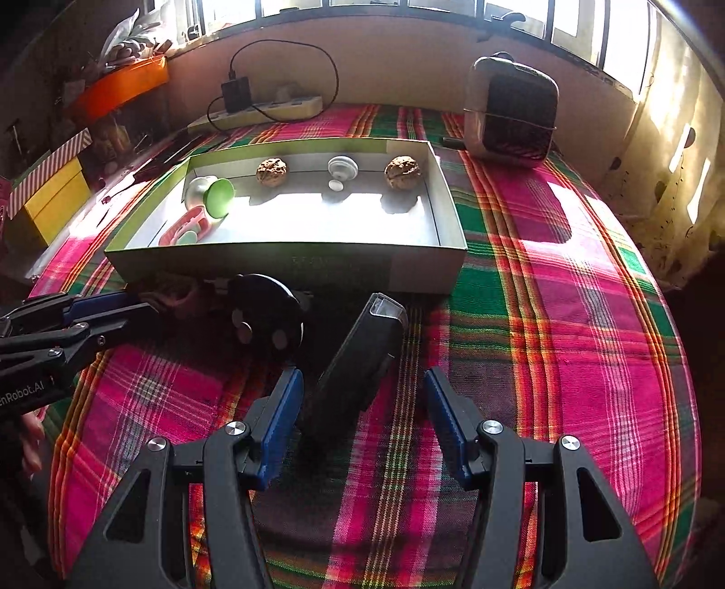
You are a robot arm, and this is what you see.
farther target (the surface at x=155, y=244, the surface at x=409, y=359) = The surface at x=155, y=244
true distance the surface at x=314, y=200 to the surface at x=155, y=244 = 0.14 m
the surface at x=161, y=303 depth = 0.13 m
